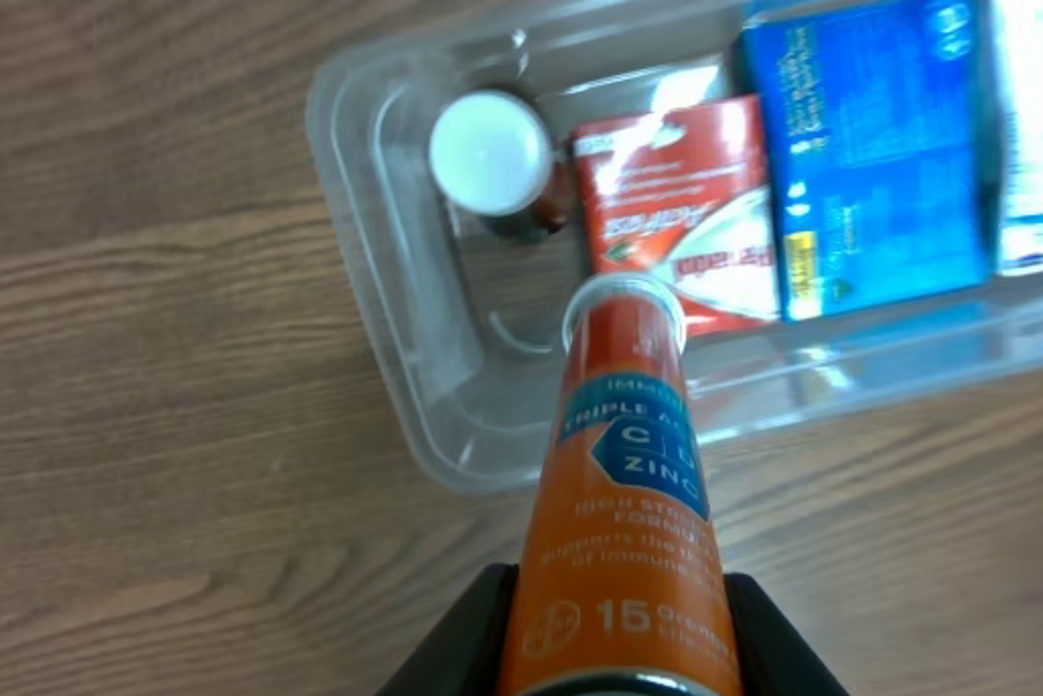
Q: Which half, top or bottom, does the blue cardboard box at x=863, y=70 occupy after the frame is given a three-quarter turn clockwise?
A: Top
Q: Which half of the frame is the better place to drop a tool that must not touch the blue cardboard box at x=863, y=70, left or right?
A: Left
